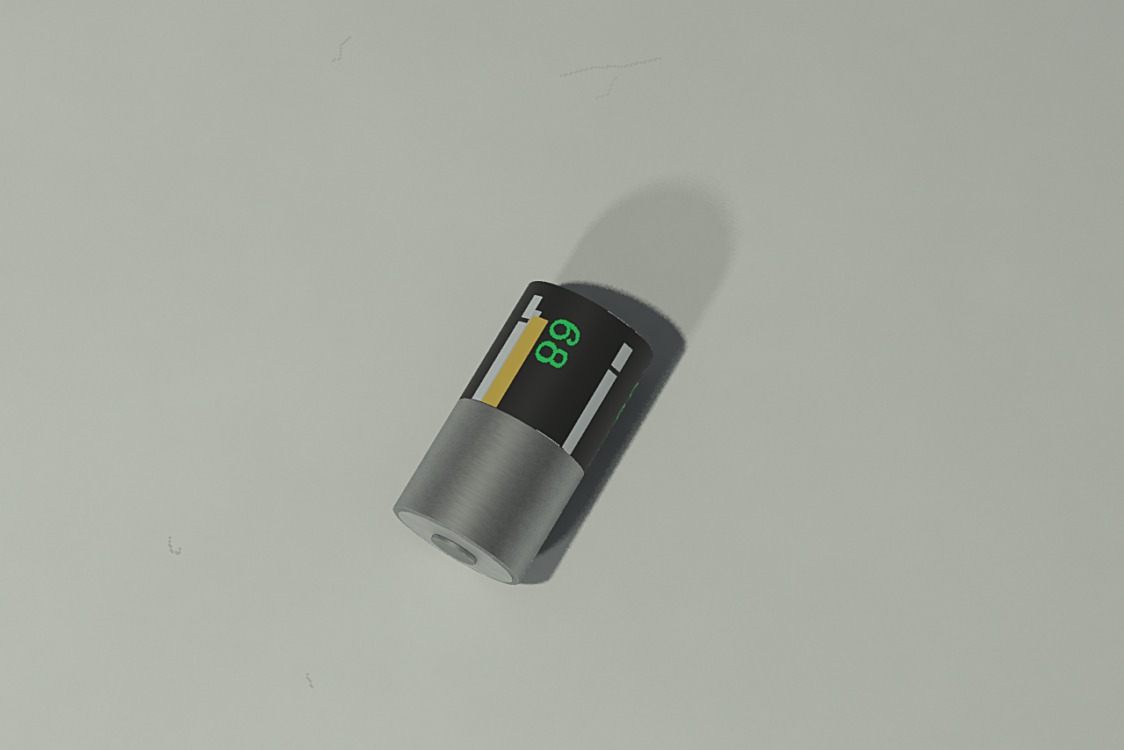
(1) What is the direct line distance between pixel 361,207 and the battery at 524,431?
Solution: About 80 mm
(2) Say the depth of the battery at 524,431.
Solution: About 785 mm
(3) Estimate the camera's range to pixel 323,737.
Solution: About 801 mm
(4) i need the depth for pixel 538,336
Solution: About 792 mm
(5) Less than 400 mm between the lens and pixel 597,441? Write 1 for yes and 0 for no.
Solution: 0
(6) Judge whether pixel 590,135 lies more than 600 mm away from the camera. Write 1 for yes and 0 for no.
Solution: 1
